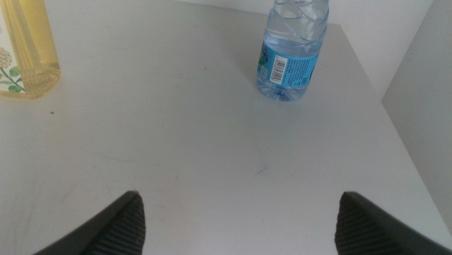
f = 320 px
### Moving forward 5.6in along where it's aimed, does the hand stay short of the tea bottle at [25, 49]?
Yep.

### How far should you strafe to line up with the tea bottle at [25, 49]?
About 8.0in left.

### Vertical misalignment, gripper frame, to the tea bottle at [25, 49]: how much and which way?
The tea bottle at [25, 49] is 1.3in up.

